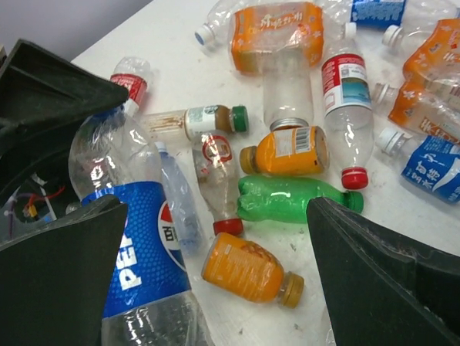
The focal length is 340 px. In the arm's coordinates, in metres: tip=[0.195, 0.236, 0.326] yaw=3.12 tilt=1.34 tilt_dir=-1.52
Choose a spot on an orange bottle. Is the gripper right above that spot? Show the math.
Orange bottle: at (243, 269)
Going straight down, the gripper lands at: (281, 277)
Error right in the image ~ -0.041 m
Error up in the image ~ 0.007 m
Image right, in the arm's axes = (cos(yaw), sin(yaw)) = (cos(3.12), sin(3.12)) = (-1.000, 0.022)
Image up, in the arm's axes = (-sin(yaw), cos(yaw)) = (-0.022, -1.000)
Move = error right * image right + error up * image up = -0.041 * (-1.000, 0.022) + 0.007 * (-0.022, -1.000) = (0.041, -0.008) m
Target = tip + move = (0.195, 0.236) + (0.041, -0.008) = (0.236, 0.228) m
Distance to move = sqrt(0.041**2 + (-0.008)**2) = 0.042 m
Lined up (within 0.02 m)? 0.042 >= 0.02, so no
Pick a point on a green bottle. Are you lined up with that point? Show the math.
Green bottle: at (275, 198)
Going straight down, the gripper lands at: (281, 277)
Error right in the image ~ 0.000 m
Error up in the image ~ 0.091 m
Image right, in the arm's axes = (cos(yaw), sin(yaw)) = (cos(3.12), sin(3.12)) = (-1.000, 0.022)
Image up, in the arm's axes = (-sin(yaw), cos(yaw)) = (-0.022, -1.000)
Move = error right * image right + error up * image up = 0.000 * (-1.000, 0.022) + 0.091 * (-0.022, -1.000) = (-0.002, -0.091) m
Target = tip + move = (0.195, 0.236) + (-0.002, -0.091) = (0.193, 0.145) m
Distance to move = sqrt((-0.002)**2 + (-0.091)**2) = 0.091 m
Lined up (within 0.02 m)? 0.091 >= 0.02, so no
